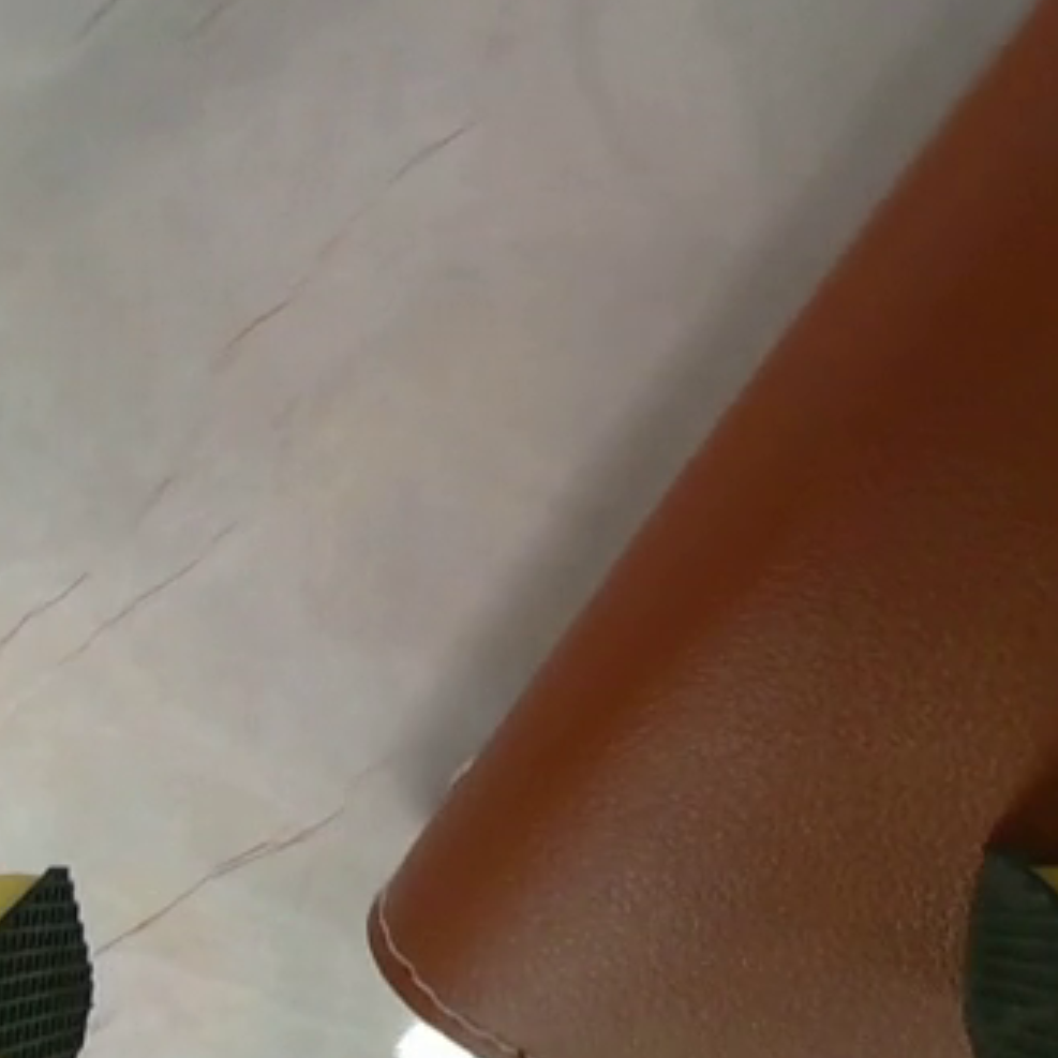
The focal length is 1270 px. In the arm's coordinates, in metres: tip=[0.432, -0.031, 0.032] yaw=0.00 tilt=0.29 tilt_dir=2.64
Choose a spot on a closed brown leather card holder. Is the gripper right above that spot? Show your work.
Closed brown leather card holder: pixel (1040, 397)
Spot straight below the gripper: (547, 878)
Error right in the picture ≈ 0.032 m
Error up in the picture ≈ 0.041 m
Picture right, in the arm's axes = (cos(yaw), sin(yaw)) = (cos(0.00), sin(0.00)) = (1.000, 0.000)
Picture up, in the arm's axes = (-sin(yaw), cos(yaw)) = (0.000, 1.000)
Move = error right × picture right + error up × picture up = 0.032 × (1.000, 0.000) + 0.041 × (0.000, 1.000) = (0.032, 0.041) m
New position = tip + move = (0.432, -0.031) + (0.032, 0.041) = (0.464, 0.010) m
Distance to move = √(0.032² + 0.041²) = 0.052 m
Lined up (within 0.02 m)? 0.052 ≥ 0.02, so no
